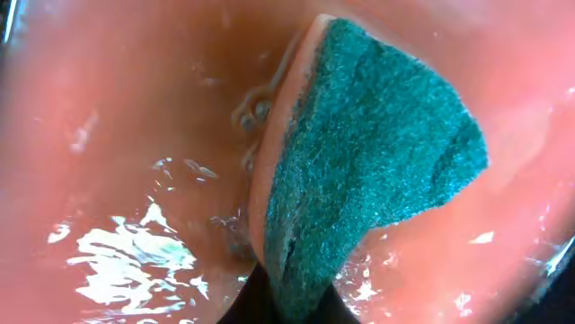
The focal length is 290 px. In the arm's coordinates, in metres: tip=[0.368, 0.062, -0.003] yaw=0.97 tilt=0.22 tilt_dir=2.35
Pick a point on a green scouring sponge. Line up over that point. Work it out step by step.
Green scouring sponge: at (360, 171)
Spot straight below the gripper: (285, 266)
Gap right in the image ≈ 0.016 m
Gap up in the image ≈ 0.039 m
Image right, in the arm's axes = (cos(yaw), sin(yaw)) = (cos(0.97), sin(0.97)) = (0.565, 0.825)
Image up, in the arm's axes = (-sin(yaw), cos(yaw)) = (-0.825, 0.565)
Move = gap right × image right + gap up × image up = 0.016 × (0.565, 0.825) + 0.039 × (-0.825, 0.565) = (-0.023, 0.035) m
Goal = tip + move = (0.368, 0.062) + (-0.023, 0.035) = (0.345, 0.097) m
Distance to move = √((-0.023)² + 0.035²) = 0.042 m
Lined up before moving (within 0.02 m)? 0.042 ≥ 0.02, so no
